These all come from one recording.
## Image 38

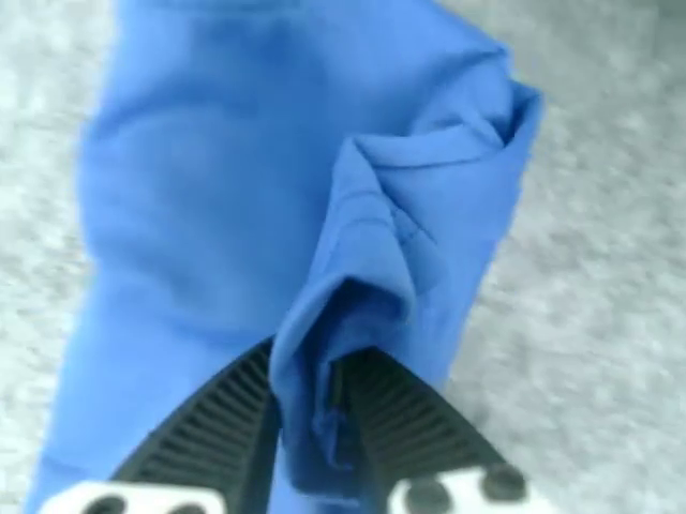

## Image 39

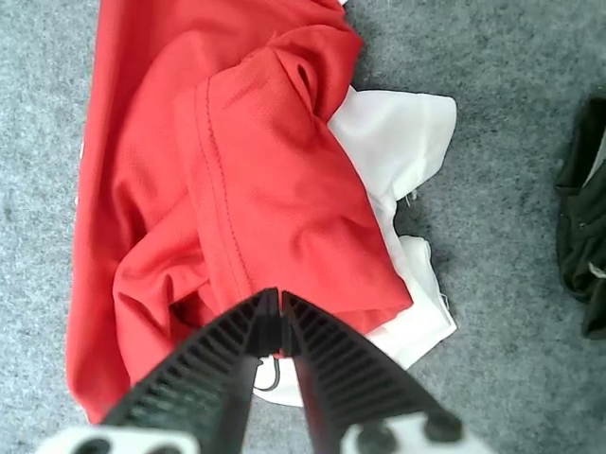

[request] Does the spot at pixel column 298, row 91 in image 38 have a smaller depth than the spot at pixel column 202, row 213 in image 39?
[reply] yes
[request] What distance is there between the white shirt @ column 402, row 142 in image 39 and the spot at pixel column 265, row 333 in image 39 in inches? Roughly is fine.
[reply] about 5 in
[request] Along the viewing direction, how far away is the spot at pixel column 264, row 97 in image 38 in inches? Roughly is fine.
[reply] about 6 in
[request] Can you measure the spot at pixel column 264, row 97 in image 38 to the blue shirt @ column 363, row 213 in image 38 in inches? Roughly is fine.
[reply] about 2 in
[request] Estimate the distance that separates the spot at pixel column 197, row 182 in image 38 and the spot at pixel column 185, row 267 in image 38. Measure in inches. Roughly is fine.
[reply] about 1 in
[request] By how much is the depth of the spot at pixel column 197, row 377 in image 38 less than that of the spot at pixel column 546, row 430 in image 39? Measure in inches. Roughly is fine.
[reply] 4 in
